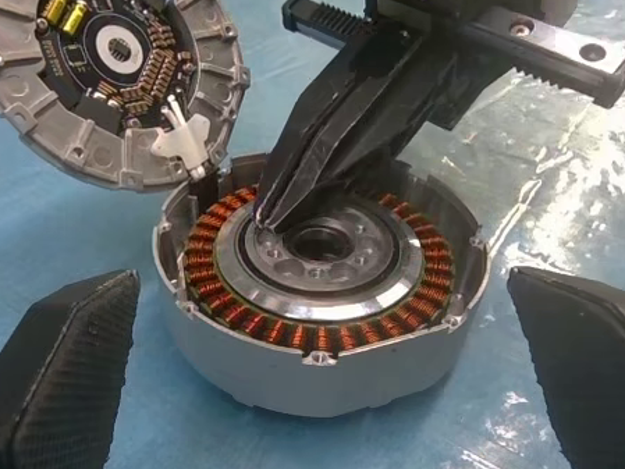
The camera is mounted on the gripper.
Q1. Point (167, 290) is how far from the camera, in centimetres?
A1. I'd estimate 13.2 centimetres.

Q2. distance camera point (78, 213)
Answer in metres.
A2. That's 0.208 metres.

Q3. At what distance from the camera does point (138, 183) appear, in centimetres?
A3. Roughly 15.4 centimetres from the viewpoint.

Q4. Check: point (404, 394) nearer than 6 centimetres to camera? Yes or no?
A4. no

